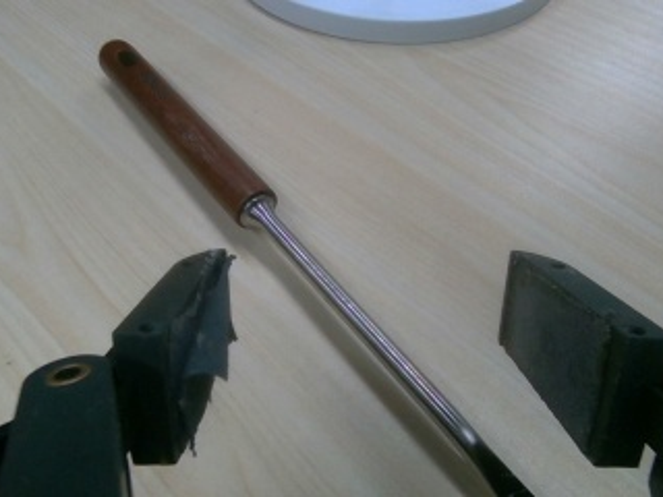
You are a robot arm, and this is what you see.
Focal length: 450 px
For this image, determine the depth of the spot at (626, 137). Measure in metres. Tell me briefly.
Estimated at 0.20 meters.
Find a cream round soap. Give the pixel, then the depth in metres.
I don't see any cream round soap in this image.
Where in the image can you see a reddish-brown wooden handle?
(181, 125)
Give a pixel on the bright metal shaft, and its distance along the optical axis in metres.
(353, 315), 0.14 meters
